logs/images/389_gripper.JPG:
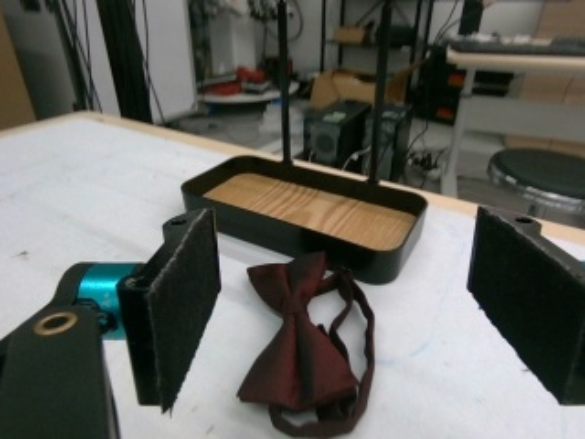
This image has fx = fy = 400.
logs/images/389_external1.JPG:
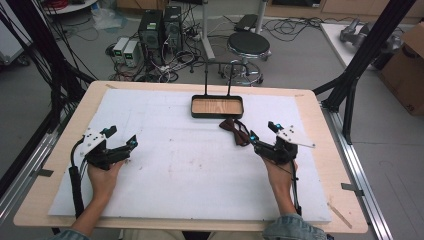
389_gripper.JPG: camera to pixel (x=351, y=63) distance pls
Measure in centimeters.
318.5 cm or so.

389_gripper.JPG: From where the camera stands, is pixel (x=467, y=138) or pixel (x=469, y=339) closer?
Closer: pixel (x=469, y=339)

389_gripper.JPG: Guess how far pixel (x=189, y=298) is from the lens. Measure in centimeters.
Roughly 8.6 cm.

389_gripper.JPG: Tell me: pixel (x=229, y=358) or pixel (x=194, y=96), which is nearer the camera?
pixel (x=229, y=358)

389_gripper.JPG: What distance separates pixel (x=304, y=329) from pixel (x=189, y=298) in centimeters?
About 13.8 cm, straight-line.

